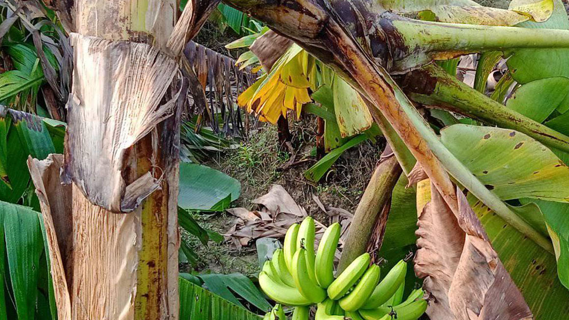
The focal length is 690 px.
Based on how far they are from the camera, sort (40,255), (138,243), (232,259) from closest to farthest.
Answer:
(138,243)
(40,255)
(232,259)

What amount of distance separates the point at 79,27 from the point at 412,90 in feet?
2.45

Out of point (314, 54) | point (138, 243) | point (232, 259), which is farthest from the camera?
point (232, 259)

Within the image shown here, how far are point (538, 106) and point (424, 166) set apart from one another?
0.49 m

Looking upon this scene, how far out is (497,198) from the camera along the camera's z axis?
1430 millimetres

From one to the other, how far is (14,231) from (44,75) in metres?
1.16

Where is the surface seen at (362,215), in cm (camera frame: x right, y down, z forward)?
(20, 14, 173)

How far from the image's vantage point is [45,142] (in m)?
2.03

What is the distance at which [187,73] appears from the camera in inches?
60.1

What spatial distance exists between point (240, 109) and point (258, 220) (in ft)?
2.60

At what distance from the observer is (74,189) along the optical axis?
1.02m

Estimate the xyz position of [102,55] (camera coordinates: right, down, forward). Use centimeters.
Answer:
(-24, -14, 98)

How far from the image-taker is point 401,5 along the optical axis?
1478mm

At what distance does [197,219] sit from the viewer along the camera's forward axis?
3106 mm

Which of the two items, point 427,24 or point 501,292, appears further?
point 427,24

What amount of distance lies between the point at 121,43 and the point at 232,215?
2.22 m

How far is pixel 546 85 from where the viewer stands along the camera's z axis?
1.59 m

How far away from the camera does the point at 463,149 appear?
4.59 ft

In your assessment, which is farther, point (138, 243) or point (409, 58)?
point (409, 58)

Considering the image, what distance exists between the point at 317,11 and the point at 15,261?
34.4 inches

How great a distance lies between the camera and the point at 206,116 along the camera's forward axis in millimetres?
2676

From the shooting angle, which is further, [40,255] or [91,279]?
[40,255]

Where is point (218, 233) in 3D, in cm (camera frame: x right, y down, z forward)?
(-24, 28, 260)
